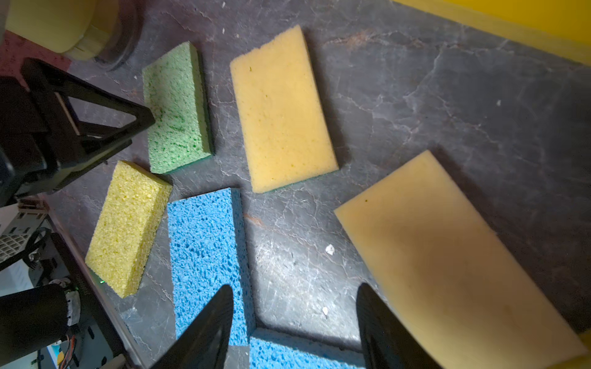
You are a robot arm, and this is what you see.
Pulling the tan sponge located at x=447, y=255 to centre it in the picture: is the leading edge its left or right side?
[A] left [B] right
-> A
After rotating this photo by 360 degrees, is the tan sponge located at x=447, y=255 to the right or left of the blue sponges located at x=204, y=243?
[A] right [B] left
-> A
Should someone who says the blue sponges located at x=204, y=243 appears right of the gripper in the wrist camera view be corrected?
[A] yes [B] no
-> A
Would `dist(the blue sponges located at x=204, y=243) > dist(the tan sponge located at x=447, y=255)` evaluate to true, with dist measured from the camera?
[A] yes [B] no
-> A
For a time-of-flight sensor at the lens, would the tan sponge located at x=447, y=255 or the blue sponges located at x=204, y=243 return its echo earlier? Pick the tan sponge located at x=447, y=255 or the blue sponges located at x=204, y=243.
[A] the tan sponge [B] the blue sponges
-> A
